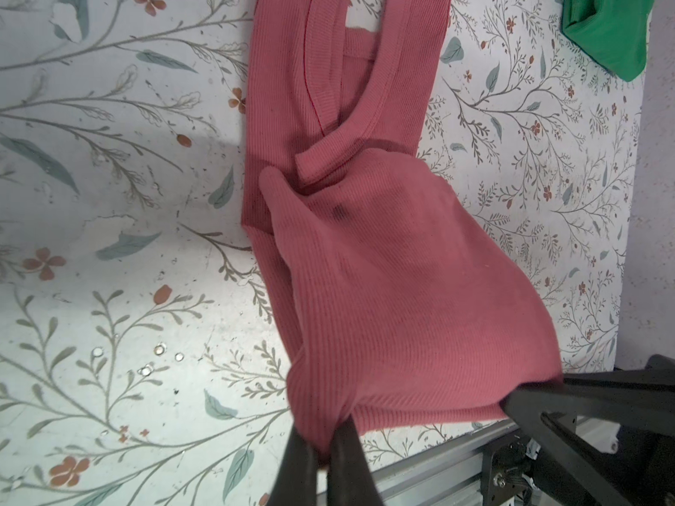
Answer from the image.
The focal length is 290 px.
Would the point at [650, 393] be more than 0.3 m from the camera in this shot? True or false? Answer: false
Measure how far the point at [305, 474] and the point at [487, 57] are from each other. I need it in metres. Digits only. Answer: 0.356
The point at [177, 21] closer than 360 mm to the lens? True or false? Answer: true
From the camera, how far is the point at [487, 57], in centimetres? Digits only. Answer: 28.9
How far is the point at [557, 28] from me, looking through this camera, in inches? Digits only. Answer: 13.6
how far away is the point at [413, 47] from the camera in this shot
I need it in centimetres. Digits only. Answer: 22.7
